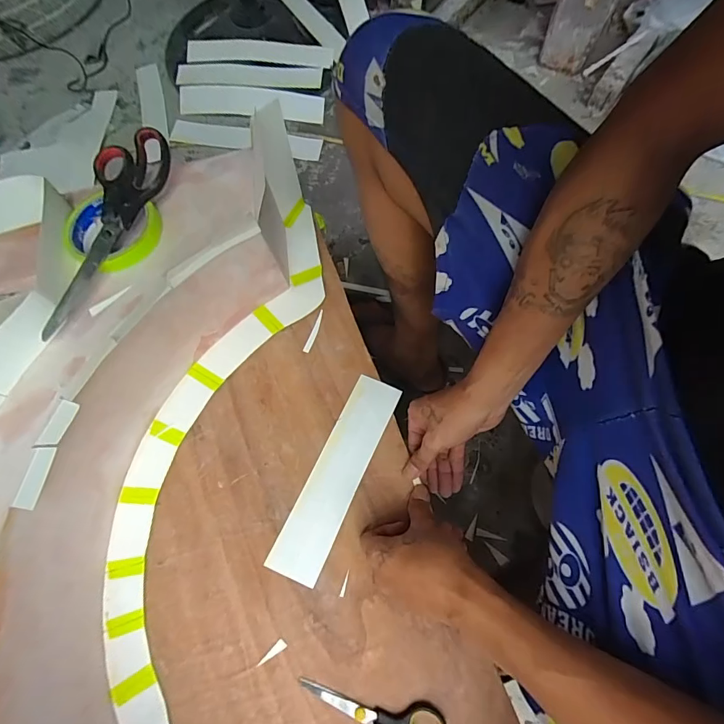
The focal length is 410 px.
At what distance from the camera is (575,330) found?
1.180 feet

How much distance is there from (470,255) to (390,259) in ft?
0.378

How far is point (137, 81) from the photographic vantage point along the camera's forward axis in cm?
109.2

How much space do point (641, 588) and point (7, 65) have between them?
68.69 inches

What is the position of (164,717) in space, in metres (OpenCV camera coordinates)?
(-0.189, 0.340, 0.392)

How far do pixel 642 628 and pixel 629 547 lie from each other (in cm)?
5.1

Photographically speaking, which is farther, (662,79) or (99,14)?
(99,14)

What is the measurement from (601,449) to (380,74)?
13.35 inches

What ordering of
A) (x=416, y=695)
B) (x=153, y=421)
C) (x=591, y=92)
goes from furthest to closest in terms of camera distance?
(x=591, y=92) → (x=153, y=421) → (x=416, y=695)

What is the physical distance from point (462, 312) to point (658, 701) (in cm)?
31.1

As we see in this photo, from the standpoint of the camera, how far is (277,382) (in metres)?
0.508

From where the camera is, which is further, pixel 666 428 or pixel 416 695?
pixel 416 695

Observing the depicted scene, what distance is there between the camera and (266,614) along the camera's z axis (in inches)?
16.45

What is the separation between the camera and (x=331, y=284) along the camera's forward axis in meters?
0.548

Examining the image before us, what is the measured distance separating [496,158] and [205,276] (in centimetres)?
30.3

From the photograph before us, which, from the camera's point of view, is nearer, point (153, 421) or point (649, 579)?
point (649, 579)

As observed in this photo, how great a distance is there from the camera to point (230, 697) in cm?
39.6

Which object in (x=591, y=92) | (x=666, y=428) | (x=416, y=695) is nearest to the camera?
(x=666, y=428)

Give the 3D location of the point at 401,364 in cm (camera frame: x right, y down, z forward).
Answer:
(6.3, 0.3, 65.2)

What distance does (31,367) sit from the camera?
1.238 ft

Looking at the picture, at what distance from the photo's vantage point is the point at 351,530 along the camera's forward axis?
0.444 metres

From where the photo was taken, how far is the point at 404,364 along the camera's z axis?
0.649m

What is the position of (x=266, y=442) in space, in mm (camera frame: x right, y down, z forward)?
(-112, 95, 482)
